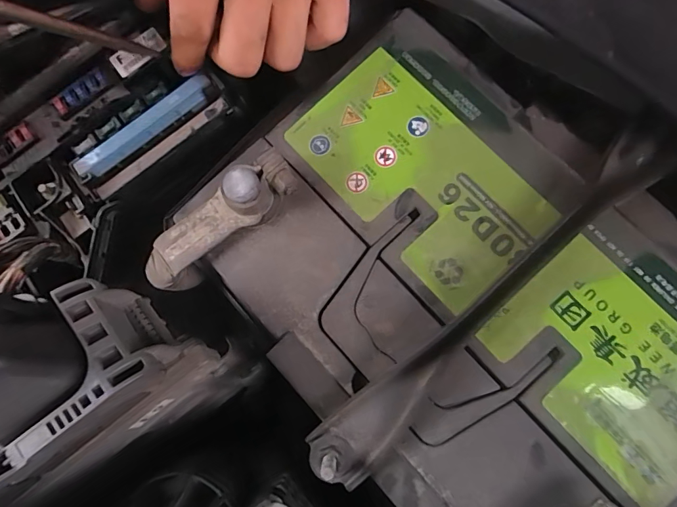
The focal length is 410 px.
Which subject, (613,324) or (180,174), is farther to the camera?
(180,174)

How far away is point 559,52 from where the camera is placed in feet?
0.678

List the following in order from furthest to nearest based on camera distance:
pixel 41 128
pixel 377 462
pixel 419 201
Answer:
pixel 41 128 → pixel 419 201 → pixel 377 462

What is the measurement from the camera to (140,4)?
225mm

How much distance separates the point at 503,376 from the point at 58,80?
0.296m

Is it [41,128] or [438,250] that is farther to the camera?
[41,128]

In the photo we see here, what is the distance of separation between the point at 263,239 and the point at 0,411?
115 millimetres

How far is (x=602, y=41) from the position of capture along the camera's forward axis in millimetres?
185

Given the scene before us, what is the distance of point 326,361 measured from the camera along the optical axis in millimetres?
188

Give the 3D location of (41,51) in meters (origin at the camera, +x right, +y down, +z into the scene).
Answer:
(-0.166, -0.113, 0.229)

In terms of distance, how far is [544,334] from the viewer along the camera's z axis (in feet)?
0.612

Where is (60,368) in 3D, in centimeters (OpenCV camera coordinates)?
(-9.1, 3.8, 13.3)

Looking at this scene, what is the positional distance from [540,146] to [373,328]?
11.8cm

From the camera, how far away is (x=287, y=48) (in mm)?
202

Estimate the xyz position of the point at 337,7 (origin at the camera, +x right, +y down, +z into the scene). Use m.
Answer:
(0.000, -0.117, 0.198)

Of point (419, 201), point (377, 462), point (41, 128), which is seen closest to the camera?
point (377, 462)

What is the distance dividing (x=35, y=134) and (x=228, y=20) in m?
0.138

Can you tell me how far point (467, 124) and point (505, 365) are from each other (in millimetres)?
115

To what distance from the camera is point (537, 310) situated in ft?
0.616

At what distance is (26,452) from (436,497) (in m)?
0.154

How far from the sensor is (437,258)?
0.633 ft

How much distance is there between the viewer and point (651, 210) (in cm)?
19.0

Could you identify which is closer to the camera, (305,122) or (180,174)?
(305,122)
